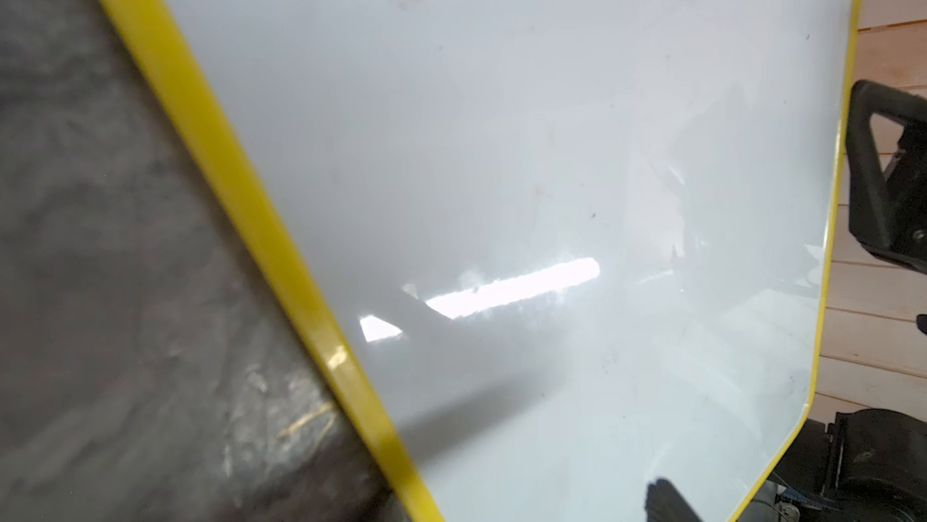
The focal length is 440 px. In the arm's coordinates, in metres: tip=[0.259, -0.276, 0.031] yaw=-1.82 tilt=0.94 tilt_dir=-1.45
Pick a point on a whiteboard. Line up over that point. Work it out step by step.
Whiteboard: pixel (519, 54)
Spot straight below the gripper: (466, 467)
Error right in the picture: about 0.007 m
Error up in the picture: about 0.087 m
Picture right, in the arm's axes = (cos(yaw), sin(yaw)) = (cos(-1.82), sin(-1.82)) = (-0.247, -0.969)
Picture up, in the arm's axes = (-sin(yaw), cos(yaw)) = (0.969, -0.247)
Move = error right * picture right + error up * picture up = 0.007 * (-0.247, -0.969) + 0.087 * (0.969, -0.247) = (0.083, -0.028) m
New position = tip + move = (0.259, -0.276) + (0.083, -0.028) = (0.342, -0.304) m
Distance to move = sqrt(0.083^2 + (-0.028)^2) = 0.088 m
Already lined up (within 0.02 m)? 0.088 >= 0.02, so no
